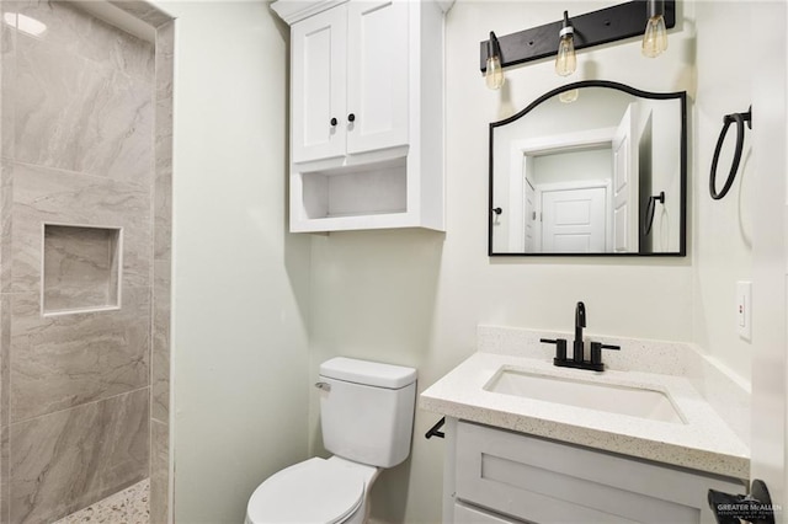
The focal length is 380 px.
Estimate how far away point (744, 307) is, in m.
0.799
